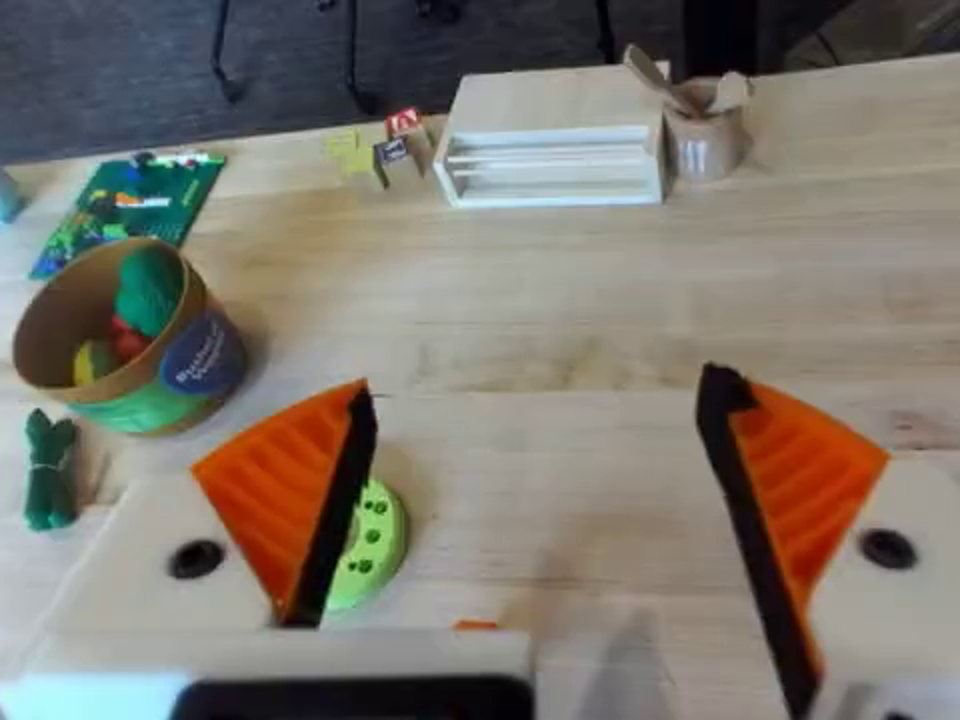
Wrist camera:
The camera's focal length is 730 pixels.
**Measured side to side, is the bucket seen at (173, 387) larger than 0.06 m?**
yes

